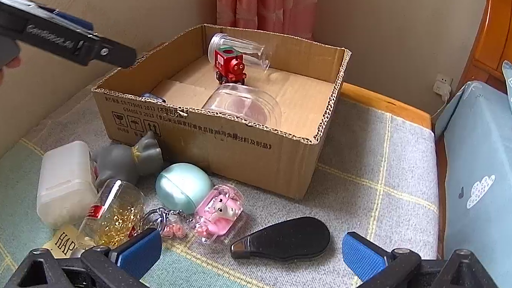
| width across the pink keychain at <215, 215> | 33 mm |
| the red label at <95, 212> ↔ the cardboard box at <305, 76> distance | 363 mm |
| the pink keychain at <215, 215> real-world length | 54 mm |
